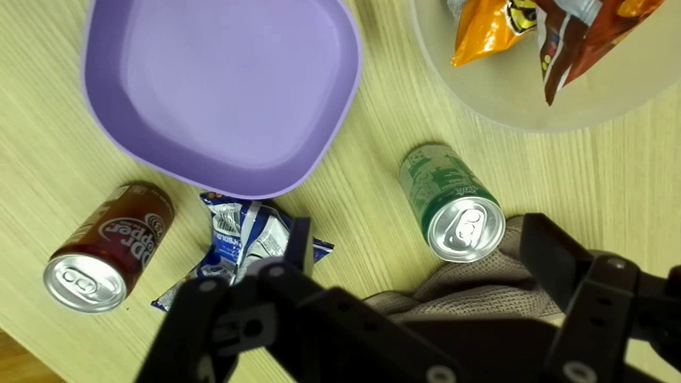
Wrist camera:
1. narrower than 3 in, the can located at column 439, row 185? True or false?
True
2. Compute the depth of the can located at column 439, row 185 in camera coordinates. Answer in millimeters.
I'd estimate 276 mm.
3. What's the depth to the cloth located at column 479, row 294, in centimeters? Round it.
Estimated at 36 cm.
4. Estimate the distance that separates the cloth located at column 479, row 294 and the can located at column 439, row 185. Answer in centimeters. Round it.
About 15 cm apart.
